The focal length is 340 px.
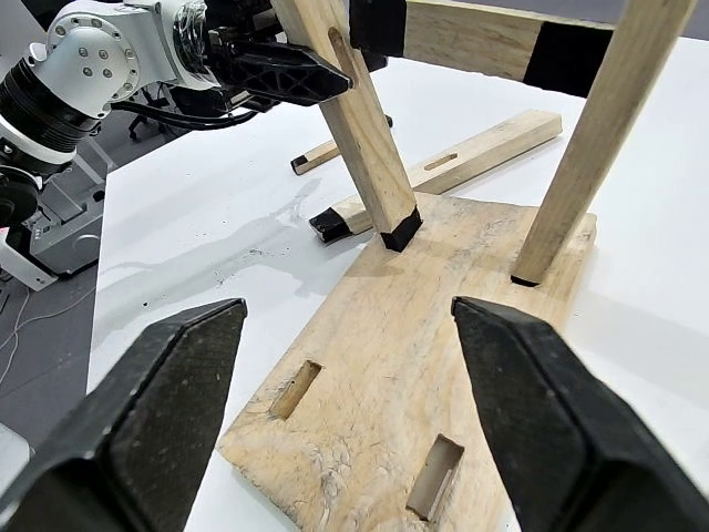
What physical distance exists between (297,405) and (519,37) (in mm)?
210

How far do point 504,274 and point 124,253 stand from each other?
1.396 feet

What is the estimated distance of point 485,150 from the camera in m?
0.300

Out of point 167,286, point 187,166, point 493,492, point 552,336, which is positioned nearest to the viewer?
point 552,336

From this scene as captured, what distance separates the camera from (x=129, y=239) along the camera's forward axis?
0.432 meters

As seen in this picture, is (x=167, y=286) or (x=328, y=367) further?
(x=167, y=286)

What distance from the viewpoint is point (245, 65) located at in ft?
0.635

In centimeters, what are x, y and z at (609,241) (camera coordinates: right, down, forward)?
(17.2, -3.0, 22.5)

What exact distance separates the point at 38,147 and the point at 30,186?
0.112ft

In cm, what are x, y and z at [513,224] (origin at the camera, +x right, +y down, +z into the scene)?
(11.2, -4.3, 23.3)

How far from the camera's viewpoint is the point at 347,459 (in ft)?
0.555

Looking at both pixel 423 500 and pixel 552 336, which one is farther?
pixel 423 500

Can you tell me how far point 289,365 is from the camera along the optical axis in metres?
0.218

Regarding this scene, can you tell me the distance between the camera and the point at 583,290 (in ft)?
0.686

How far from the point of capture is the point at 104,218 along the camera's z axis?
493 millimetres

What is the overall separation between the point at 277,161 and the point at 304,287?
9.43 inches

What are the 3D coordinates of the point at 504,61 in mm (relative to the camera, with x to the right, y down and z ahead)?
(65, -96, 144)

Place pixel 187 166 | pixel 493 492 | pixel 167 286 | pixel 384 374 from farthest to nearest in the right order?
pixel 187 166 → pixel 167 286 → pixel 384 374 → pixel 493 492

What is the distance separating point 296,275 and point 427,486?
0.646ft

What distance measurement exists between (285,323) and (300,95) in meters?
0.159

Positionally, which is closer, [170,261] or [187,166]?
[170,261]

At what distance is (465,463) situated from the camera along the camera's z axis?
6.03 inches

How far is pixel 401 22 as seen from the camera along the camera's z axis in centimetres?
15.8
